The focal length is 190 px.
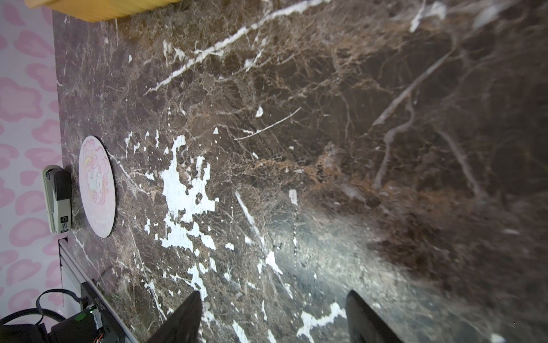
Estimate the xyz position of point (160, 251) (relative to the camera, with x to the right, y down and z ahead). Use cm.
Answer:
(-14.9, 10.0, 25.7)

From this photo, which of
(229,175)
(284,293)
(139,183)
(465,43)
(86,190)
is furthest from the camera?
(86,190)

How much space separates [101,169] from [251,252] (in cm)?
33.4

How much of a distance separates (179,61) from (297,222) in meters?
0.20

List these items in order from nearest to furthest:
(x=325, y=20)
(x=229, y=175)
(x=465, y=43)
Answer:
(x=465, y=43) → (x=325, y=20) → (x=229, y=175)

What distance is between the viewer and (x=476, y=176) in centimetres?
9.2

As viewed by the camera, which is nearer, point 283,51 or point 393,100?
point 393,100

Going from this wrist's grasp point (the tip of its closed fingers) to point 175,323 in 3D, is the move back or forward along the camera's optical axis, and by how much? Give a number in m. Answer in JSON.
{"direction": "back", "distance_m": 0.025}

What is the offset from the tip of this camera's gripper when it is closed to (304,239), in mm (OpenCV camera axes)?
(20, -4, 49)

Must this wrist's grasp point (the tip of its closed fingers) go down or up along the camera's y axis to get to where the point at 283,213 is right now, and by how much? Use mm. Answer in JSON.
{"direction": "up", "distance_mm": 21}

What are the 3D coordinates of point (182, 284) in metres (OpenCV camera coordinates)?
(-0.109, 0.128, 0.235)

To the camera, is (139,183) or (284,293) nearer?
(284,293)

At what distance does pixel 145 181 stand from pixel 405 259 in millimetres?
295

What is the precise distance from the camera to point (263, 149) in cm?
15.7

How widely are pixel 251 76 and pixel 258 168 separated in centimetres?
7.1

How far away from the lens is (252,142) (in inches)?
6.38

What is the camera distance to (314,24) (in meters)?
0.13

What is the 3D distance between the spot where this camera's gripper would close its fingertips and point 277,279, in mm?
72

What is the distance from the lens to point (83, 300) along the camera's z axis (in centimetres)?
41.7

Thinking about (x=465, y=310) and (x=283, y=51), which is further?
(x=283, y=51)

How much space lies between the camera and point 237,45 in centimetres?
16.2

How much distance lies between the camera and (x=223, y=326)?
0.20 meters

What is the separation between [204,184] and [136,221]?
0.17 meters

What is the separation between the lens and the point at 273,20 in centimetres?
14.3

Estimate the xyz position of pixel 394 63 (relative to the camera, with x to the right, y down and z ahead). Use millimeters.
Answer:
(68, -56, 106)

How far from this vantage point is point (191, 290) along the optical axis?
226 millimetres

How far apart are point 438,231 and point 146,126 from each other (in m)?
0.30
